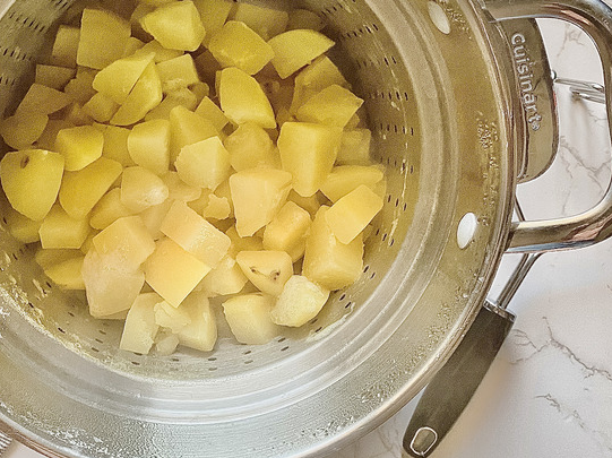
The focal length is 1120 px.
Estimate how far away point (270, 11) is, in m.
0.481
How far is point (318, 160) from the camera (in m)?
0.462
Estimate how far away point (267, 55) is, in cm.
47.3
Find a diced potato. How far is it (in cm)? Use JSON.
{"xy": [330, 256], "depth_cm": 46.0}
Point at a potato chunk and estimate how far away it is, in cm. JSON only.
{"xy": [32, 180], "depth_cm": 46.0}
